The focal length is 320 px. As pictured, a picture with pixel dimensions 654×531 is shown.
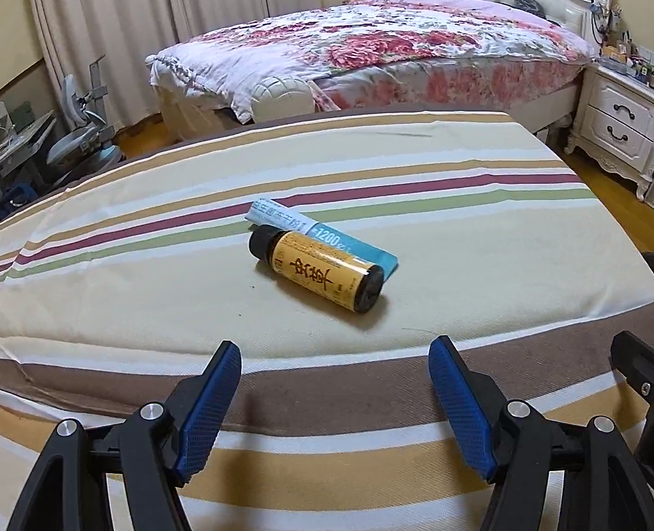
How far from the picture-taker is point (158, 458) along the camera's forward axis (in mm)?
58

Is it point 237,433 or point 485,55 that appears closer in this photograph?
point 237,433

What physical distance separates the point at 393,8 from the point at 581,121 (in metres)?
1.222

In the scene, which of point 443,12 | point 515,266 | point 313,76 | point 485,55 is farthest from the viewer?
point 443,12

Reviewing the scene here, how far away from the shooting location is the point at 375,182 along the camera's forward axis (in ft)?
0.700

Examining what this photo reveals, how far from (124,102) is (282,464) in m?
2.822

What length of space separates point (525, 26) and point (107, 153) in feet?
8.125

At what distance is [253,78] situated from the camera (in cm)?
44.4

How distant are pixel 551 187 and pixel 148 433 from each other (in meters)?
0.266

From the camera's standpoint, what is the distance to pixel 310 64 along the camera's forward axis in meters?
0.465

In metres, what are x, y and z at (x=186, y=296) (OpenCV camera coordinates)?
(-0.078, 0.017, 0.167)

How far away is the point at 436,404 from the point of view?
0.114 metres

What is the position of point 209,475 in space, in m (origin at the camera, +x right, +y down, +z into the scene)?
(-0.047, 0.084, 0.103)

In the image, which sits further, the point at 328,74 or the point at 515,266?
the point at 328,74

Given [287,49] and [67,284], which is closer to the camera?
[67,284]

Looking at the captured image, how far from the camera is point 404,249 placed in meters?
0.170

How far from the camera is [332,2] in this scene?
2.329 meters

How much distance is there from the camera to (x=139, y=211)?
0.234 m

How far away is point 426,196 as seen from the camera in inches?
7.81

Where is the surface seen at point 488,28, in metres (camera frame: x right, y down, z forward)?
(0.583, -0.862, 0.827)

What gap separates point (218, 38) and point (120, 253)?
113.9 cm

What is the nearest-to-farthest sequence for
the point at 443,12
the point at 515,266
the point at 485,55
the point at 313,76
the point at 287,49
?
1. the point at 515,266
2. the point at 313,76
3. the point at 287,49
4. the point at 485,55
5. the point at 443,12

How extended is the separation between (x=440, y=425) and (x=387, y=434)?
0.021 m
